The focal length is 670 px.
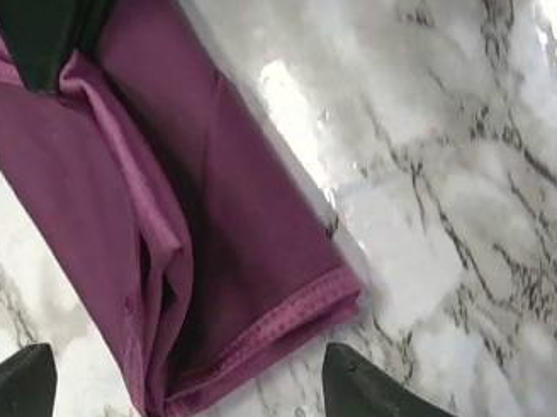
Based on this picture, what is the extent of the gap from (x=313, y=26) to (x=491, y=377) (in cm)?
11.3

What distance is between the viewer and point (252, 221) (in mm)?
202

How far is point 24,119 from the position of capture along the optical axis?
0.806 feet

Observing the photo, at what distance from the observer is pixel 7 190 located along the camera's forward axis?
0.257 metres

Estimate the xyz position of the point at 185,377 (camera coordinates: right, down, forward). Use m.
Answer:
(-0.028, 0.052, 0.200)

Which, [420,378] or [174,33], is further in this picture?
[174,33]

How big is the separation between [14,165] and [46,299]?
0.174ft

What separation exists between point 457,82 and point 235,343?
0.097 m

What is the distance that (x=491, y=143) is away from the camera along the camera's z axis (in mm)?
185

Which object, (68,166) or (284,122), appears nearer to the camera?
(284,122)

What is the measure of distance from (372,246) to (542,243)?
4.5 centimetres

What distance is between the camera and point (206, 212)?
0.208 m

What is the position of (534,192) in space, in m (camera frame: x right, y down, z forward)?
(0.066, -0.004, 0.180)

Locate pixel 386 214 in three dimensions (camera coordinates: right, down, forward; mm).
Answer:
(30, 2, 195)

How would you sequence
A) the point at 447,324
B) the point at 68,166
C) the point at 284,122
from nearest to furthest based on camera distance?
the point at 447,324, the point at 284,122, the point at 68,166

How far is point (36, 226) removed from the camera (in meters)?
0.248

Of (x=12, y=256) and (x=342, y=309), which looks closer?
(x=342, y=309)

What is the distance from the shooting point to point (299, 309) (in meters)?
0.188

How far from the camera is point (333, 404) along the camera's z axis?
14.2 centimetres

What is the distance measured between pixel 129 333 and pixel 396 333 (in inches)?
2.99

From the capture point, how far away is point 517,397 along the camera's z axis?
18.0 centimetres

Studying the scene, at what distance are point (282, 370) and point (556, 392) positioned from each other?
77 millimetres

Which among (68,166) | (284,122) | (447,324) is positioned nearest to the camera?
(447,324)
